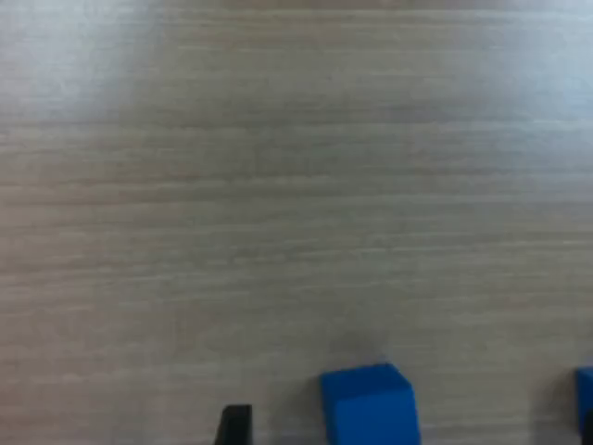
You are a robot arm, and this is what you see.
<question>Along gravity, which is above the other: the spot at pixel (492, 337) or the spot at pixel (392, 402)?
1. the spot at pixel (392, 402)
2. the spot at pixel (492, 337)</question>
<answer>1</answer>
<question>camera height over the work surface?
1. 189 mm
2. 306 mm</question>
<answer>1</answer>
